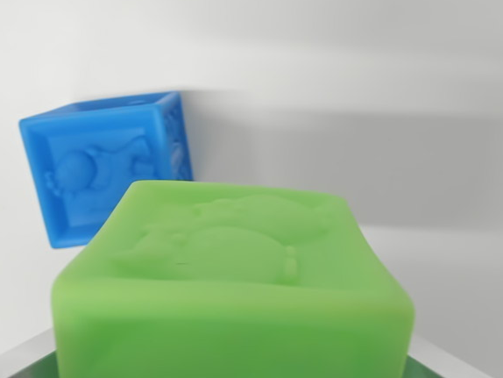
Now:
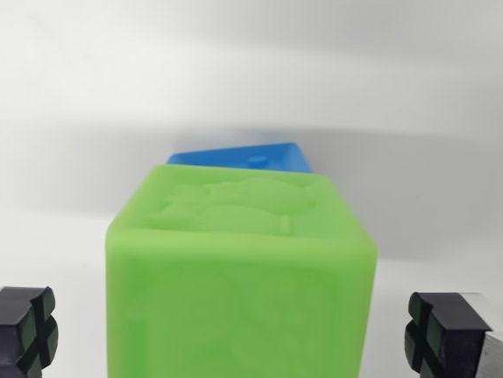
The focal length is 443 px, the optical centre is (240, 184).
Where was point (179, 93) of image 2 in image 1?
[69, 50]
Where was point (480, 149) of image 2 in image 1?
[336, 94]
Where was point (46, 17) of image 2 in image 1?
out of view
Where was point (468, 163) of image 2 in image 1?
[327, 107]
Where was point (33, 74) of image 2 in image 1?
out of view
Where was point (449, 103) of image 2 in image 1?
[304, 53]
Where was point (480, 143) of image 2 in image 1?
[335, 88]
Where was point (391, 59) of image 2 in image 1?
[249, 15]
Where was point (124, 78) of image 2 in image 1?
[20, 38]
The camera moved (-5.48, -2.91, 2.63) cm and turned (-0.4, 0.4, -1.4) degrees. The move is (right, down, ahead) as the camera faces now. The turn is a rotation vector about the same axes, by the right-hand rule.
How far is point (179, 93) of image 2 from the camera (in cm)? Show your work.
In image 1: (69, 50)
Lens distortion: small
Corrected for the turn = (69, 50) rotated by (0.4, -0.4, 1.4) degrees = (68, 42)
Disparity in x = 68 - 179 = -111 px
Pixels from centre = 68 - 240 = -172 px
Depth = (focal length · move right - pixels from centre · move ahead) / disparity = (443 · (-5.48) - (-172) · 2.63) / (-111) = (-2427.64 - (-452.36)) / (-111) = -1975.28 / (-111) = 17.8 cm
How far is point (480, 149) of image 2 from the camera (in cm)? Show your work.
In image 1: (336, 94)
Lens distortion: small
Corrected for the turn = (336, 94) rotated by (0.4, -0.4, 1.4) degrees = (335, 93)
Disparity in x = 335 - 480 = -145 px
Pixels from centre = 335 - 240 = 95 px
Depth = (focal length · move right - pixels from centre · move ahead) / disparity = (443 · (-5.48) - 95 · 2.63) / (-145) = (-2427.64 - 249.85) / (-145) = -2677.49 / (-145) = 18.5 cm
